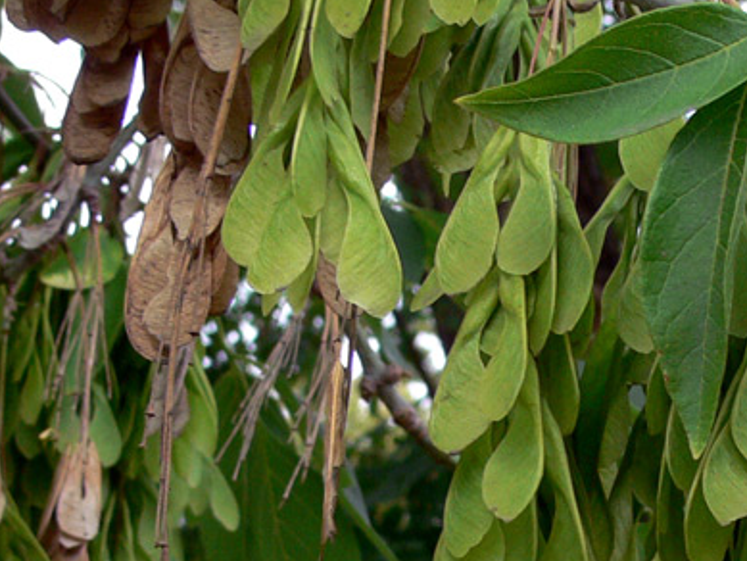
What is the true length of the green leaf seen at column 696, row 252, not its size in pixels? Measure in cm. 7.1
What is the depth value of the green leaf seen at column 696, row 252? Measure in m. 0.557
